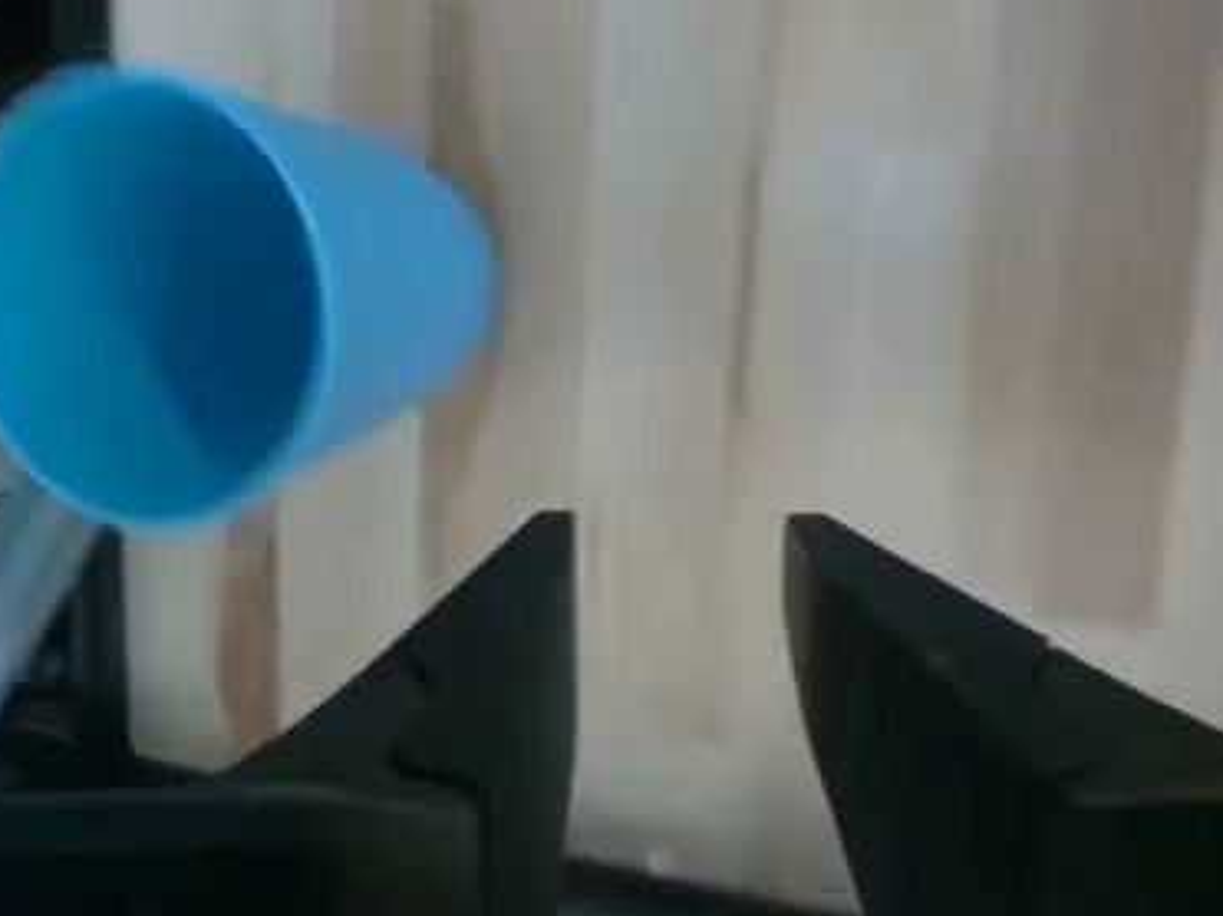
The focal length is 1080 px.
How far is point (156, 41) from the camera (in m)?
0.29
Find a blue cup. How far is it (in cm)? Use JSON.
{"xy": [328, 245], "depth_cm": 17.3}
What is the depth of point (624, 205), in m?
0.26
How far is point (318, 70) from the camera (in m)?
0.28
